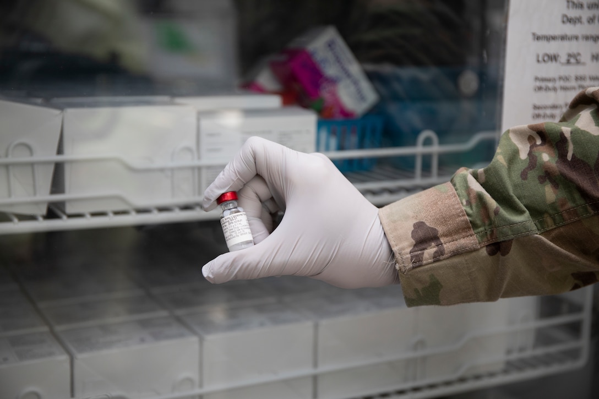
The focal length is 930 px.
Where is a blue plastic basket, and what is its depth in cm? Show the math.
Position in the image: (350, 140)
Edges: (316, 139), (381, 140)
Size in pixels = √((381 − 316)² + (140 − 139)²) = 65 px
Physical size ≈ 5.8 cm
Distance = focal length × physical size ÷ size in pixels = 930 × 5.8 ÷ 65 = 83.0 cm
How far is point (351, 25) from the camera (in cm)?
83.4
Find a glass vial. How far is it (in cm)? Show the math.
Position in the image: (234, 223)
Edges: (225, 192), (242, 249)
Size in pixels = √((242 − 225)² + (249 − 192)²) = 59 px
Physical size ≈ 3.9 cm
Distance = focal length × physical size ÷ size in pixels = 930 × 3.9 ÷ 59 = 61.5 cm
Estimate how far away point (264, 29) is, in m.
0.80
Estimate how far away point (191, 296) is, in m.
0.77
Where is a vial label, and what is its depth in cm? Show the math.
Position in the image: (236, 229)
Edges: (232, 213), (239, 242)
Size in pixels = √((239 − 232)² + (242 − 213)²) = 30 px
Physical size ≈ 1.9 cm
Distance = focal length × physical size ÷ size in pixels = 930 × 1.9 ÷ 30 = 58.9 cm
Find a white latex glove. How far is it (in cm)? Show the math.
Position in the image: (306, 222)
Edges: (218, 176), (397, 277)
Size in pixels = √((397 − 218)² + (277 − 176)²) = 206 px
Physical size ≈ 14.0 cm
Distance = focal length × physical size ÷ size in pixels = 930 × 14.0 ÷ 206 = 63.2 cm
